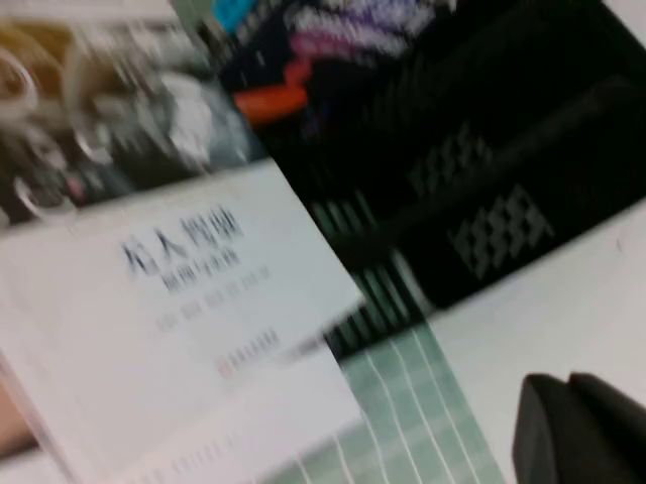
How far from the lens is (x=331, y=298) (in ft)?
1.14

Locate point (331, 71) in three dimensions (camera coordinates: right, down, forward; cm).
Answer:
(1.3, -14.1, 48.1)

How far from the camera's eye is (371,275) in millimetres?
563

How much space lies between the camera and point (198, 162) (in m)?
0.32

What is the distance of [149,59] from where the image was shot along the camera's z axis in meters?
0.33

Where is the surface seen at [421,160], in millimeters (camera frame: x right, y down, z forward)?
(98, -82, 562)

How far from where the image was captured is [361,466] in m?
0.46

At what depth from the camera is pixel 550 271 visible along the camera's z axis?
52.5cm

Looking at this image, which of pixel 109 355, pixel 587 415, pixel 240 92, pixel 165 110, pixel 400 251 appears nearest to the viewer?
pixel 587 415

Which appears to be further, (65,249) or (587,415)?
(65,249)

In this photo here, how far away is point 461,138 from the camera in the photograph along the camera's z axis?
53.5 cm

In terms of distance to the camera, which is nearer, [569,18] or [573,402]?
[573,402]

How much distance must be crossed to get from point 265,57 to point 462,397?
1.203ft

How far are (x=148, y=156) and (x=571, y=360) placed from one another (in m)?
0.40

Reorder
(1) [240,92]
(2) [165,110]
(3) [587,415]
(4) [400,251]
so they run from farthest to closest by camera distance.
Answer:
(4) [400,251], (1) [240,92], (2) [165,110], (3) [587,415]

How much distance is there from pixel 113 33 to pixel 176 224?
111 millimetres

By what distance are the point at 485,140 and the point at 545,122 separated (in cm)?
5.2

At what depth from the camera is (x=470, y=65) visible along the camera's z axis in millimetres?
500

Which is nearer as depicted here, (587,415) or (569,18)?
(587,415)

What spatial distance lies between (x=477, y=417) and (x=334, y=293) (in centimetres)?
30.7

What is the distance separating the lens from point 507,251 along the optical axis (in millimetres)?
528

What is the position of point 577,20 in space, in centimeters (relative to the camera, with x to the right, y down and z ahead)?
(19.9, -17.4, 46.5)

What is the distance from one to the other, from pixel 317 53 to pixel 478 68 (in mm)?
140
